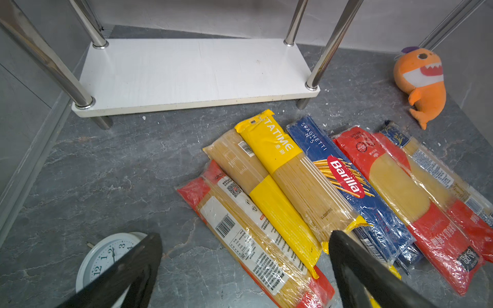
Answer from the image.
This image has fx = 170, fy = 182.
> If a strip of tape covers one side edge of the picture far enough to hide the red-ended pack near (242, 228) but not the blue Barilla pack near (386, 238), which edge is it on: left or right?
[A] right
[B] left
[B]
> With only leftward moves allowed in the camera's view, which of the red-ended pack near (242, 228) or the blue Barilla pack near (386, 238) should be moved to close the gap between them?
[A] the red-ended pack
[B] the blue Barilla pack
[B]
